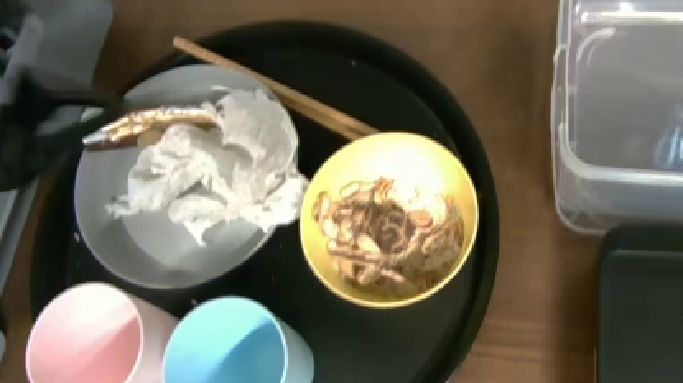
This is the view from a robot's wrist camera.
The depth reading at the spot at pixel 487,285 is 35.1 cm.
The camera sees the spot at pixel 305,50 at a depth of 46.9 cm.
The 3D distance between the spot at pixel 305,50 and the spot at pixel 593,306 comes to 30.9 cm.
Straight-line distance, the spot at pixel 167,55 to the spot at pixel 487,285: 35.8 cm.
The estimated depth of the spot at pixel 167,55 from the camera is 51.7 cm.
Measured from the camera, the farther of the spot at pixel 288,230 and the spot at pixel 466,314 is the spot at pixel 288,230.
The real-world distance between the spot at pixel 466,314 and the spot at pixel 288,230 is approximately 15.0 cm.
